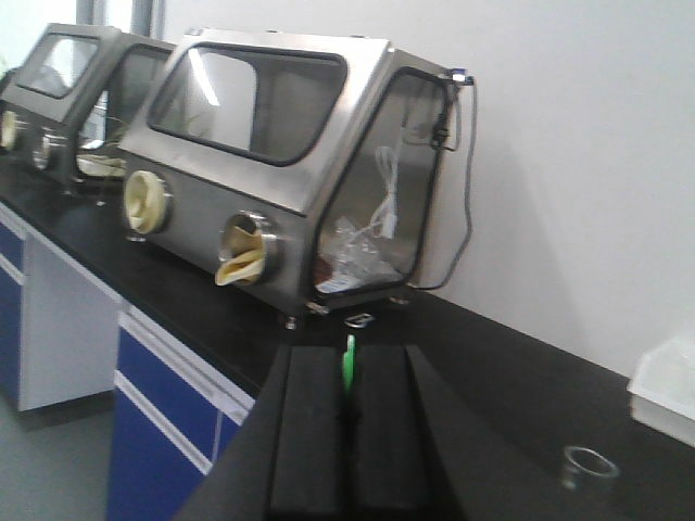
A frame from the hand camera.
The z-distance from the camera to the green spoon @ (x=349, y=364) is 109mm.
The actual distance between the surface at (x=71, y=382) and the surface at (x=619, y=294) is close to 1636mm.
Seen from the camera, the surface at (x=308, y=280) lies at a depth of 1011mm.
From the camera's viewpoint, the closer of the surface at (x=71, y=382) and the surface at (x=619, y=294) is the surface at (x=619, y=294).
The surface at (x=548, y=124) appears at a camera distance of 1228mm.
The range from the camera to the surface at (x=379, y=198) is 1197mm.
The 3D distance between the green spoon @ (x=349, y=364) and the surface at (x=379, y=198) comes to 1098mm.
